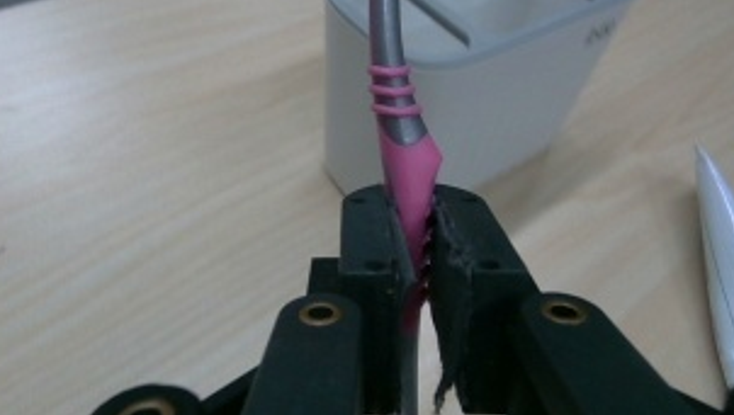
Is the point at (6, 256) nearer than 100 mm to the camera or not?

No

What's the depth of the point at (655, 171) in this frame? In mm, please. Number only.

329

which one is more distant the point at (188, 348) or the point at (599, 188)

point at (599, 188)

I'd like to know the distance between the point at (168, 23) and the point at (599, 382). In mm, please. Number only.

385

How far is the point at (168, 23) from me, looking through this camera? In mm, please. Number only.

371

